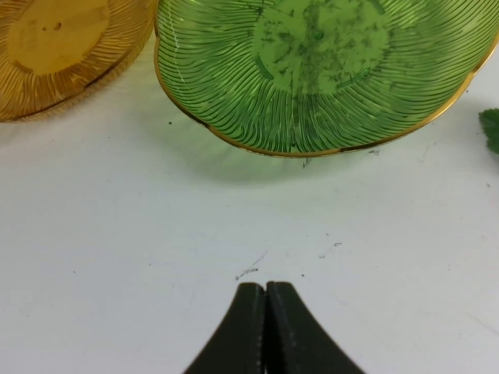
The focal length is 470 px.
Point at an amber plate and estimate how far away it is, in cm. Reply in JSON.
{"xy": [11, 58], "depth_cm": 43.5}
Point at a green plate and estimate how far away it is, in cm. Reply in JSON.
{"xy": [309, 78], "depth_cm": 36.0}
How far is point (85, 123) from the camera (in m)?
0.396
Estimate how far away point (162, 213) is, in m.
0.349
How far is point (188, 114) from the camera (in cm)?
32.8
